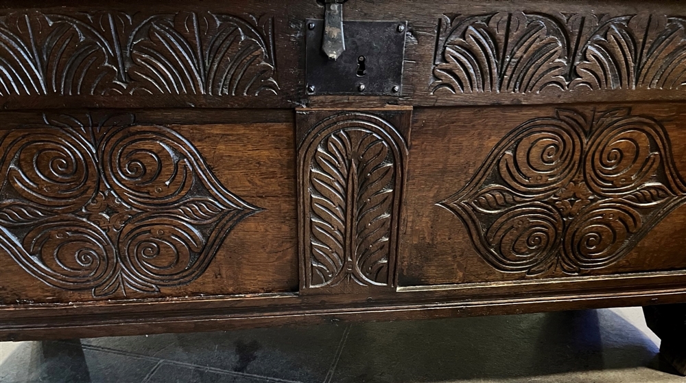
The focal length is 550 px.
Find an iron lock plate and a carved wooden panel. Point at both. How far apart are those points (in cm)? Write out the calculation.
Iron lock plate: at (357, 60), depth ≈ 79.9 cm
Carved wooden panel: at (350, 197), depth ≈ 87.9 cm
Offset across the image ≈ 19.9 cm
Depth offset = 87.9 - 79.9 = 8.0 cm
Straight-line distance = √(offset across the image² + depth offset²) = √(19.9² + 8.0²) = 21.4 cm
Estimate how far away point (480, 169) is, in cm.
89.0
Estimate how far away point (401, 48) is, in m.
0.794
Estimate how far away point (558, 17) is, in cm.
79.7
